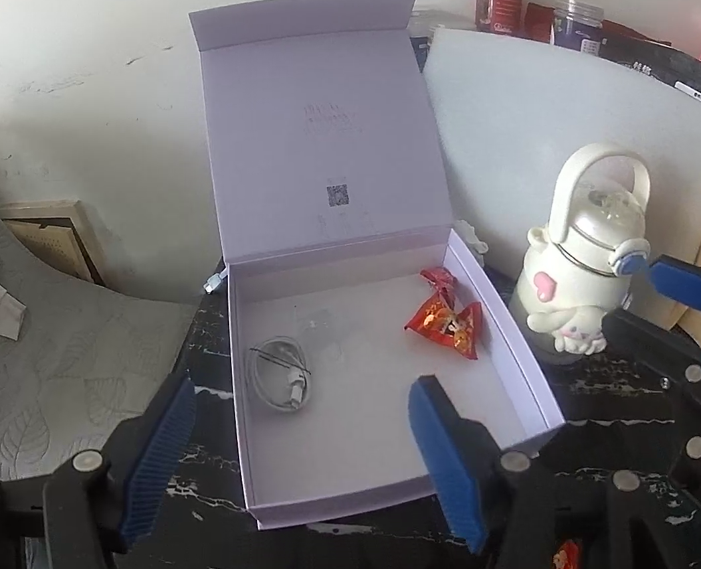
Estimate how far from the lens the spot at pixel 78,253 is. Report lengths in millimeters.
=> 781 millimeters
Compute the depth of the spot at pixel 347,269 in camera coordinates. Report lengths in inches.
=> 15.8 inches
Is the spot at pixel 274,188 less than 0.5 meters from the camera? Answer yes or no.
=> yes
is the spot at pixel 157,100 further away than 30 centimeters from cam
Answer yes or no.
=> yes
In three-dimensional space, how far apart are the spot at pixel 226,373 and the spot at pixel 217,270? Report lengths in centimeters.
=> 15.2 centimeters
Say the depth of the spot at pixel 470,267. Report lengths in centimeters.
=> 37.4 centimeters
